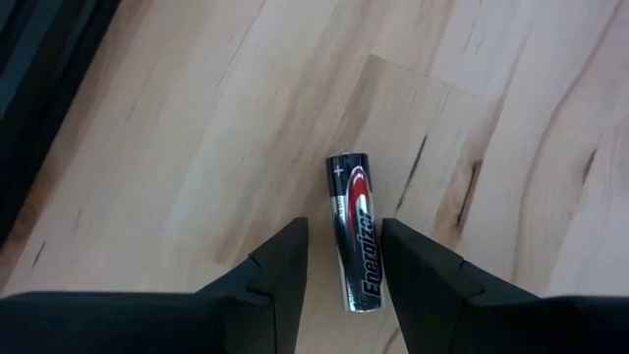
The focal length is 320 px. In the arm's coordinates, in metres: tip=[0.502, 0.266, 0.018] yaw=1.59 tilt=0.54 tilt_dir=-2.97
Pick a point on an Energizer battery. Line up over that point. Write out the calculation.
Energizer battery: at (355, 231)
Going straight down, the gripper lands at: (347, 235)
Error right in the picture ≈ 0.003 m
Error up in the picture ≈ 0.001 m
Picture right, in the arm's axes = (cos(yaw), sin(yaw)) = (cos(1.59), sin(1.59)) = (-0.019, 1.000)
Picture up, in the arm's axes = (-sin(yaw), cos(yaw)) = (-1.000, -0.019)
Move = error right × picture right + error up × picture up = 0.003 × (-0.019, 1.000) + 0.001 × (-1.000, -0.019) = (-0.001, 0.003) m
Goal = tip + move = (0.502, 0.266) + (-0.001, 0.003) = (0.501, 0.269) m
Length of the move = √((-0.001)² + 0.003²) = 0.003 m
Lined up before the move (within 0.02 m)? 0.003 < 0.02, so yes
